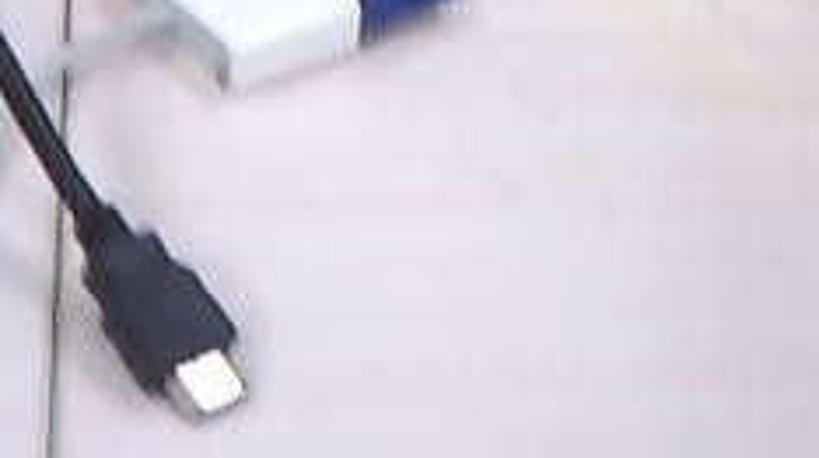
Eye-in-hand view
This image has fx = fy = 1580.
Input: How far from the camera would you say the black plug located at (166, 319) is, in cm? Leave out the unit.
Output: 29.6
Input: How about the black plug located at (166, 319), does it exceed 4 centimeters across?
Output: No.
